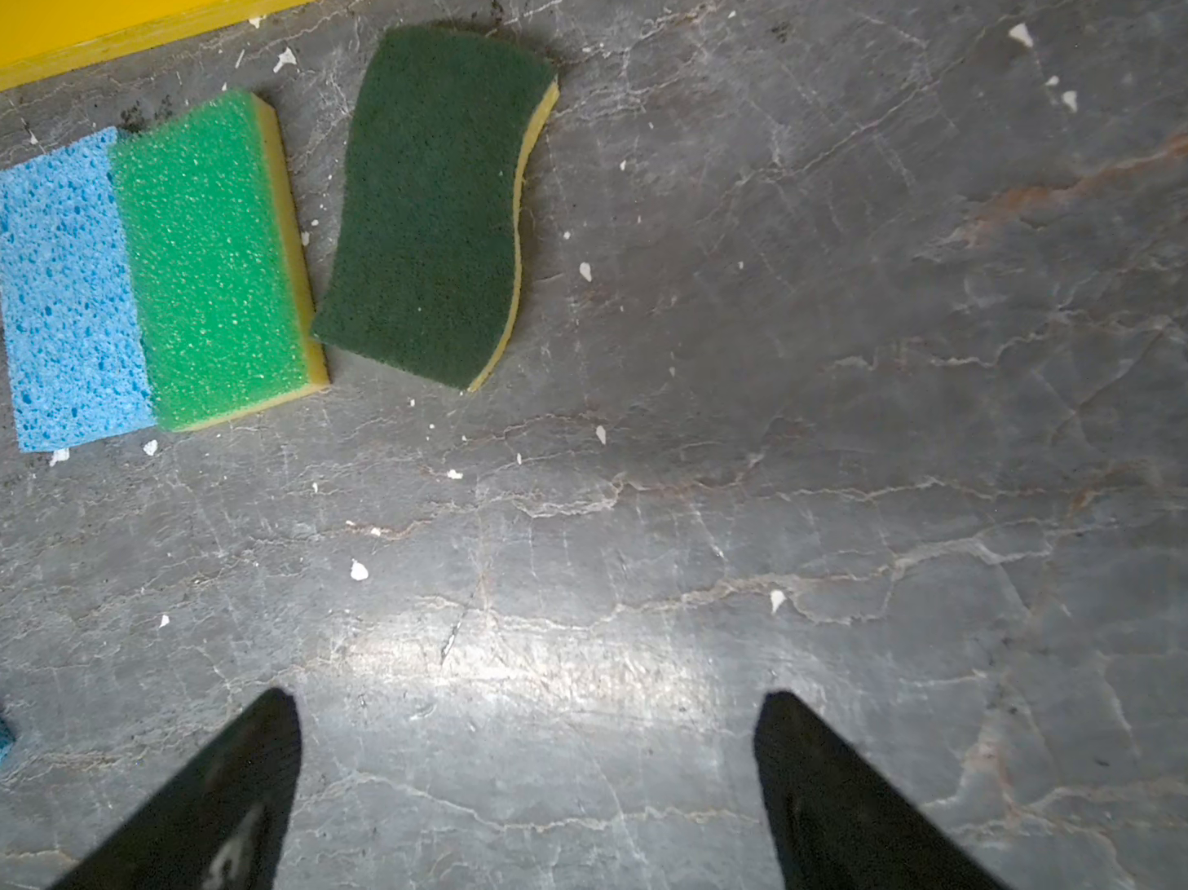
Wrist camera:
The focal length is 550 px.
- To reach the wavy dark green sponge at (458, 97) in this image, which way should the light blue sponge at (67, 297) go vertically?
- Up.
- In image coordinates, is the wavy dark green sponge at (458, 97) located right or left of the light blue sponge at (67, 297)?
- Right.
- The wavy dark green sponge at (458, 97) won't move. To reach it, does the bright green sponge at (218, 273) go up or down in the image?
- Up.
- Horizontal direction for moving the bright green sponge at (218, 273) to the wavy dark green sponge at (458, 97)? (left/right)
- Right.
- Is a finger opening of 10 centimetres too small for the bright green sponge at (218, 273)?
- No.
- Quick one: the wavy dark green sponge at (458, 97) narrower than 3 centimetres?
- No.
